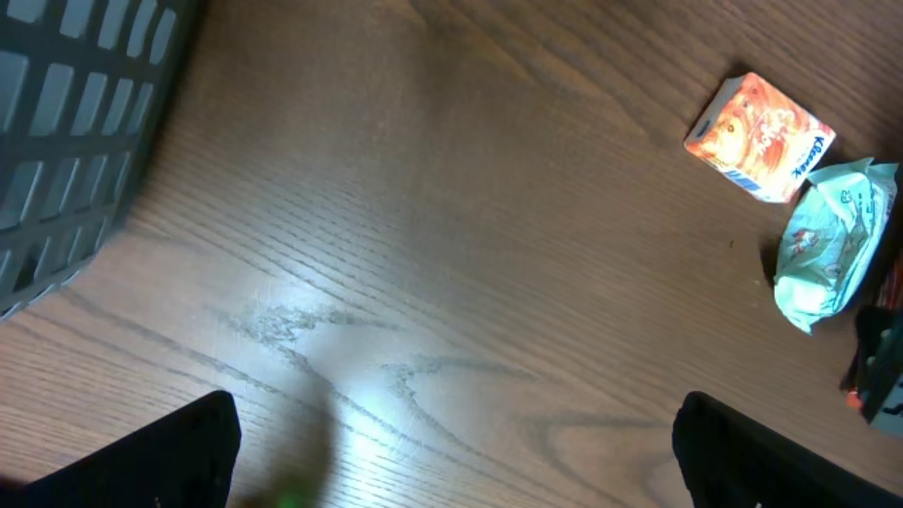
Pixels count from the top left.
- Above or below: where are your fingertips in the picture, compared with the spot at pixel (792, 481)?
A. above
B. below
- A
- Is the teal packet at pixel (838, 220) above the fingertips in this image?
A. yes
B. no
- A
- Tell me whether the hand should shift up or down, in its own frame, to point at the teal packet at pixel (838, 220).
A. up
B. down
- B
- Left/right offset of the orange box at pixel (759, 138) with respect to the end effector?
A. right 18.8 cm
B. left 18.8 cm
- A
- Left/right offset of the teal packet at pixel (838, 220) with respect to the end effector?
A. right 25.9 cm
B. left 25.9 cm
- A
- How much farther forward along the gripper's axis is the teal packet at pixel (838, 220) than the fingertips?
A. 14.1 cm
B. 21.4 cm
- B
